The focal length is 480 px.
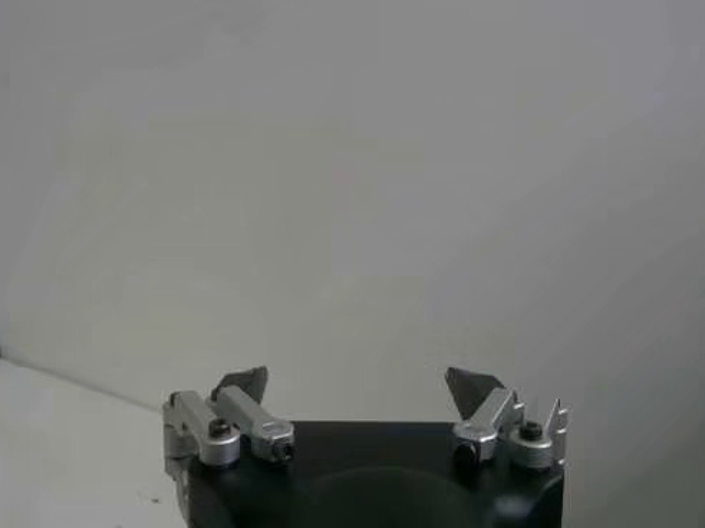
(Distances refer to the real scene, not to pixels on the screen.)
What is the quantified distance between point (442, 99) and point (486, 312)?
0.227 metres

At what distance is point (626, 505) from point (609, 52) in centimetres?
47.3

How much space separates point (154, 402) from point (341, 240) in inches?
11.37

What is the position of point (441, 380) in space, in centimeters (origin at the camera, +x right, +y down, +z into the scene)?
(9.7, 12.8, 52.1)

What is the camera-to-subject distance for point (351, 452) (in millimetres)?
146

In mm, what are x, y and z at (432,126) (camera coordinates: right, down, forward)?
(84, -143, 502)

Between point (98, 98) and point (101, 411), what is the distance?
0.354 metres

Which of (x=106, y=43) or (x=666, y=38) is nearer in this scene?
(x=666, y=38)

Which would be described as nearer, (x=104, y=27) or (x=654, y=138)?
(x=654, y=138)

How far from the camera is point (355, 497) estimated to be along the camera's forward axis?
0.406 feet

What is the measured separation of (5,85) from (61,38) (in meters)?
0.089

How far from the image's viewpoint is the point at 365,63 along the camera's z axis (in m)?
0.506

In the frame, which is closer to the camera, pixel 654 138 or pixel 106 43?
pixel 654 138

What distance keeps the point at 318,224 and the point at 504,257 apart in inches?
7.99

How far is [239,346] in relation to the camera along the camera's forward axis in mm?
538

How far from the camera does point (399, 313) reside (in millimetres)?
521

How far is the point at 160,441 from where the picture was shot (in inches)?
18.74

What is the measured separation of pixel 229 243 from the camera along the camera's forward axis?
0.537m

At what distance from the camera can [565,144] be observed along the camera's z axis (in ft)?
1.609

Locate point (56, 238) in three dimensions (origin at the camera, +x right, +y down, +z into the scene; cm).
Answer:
(-35.1, -3.0, 55.0)

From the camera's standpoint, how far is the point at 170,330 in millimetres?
543
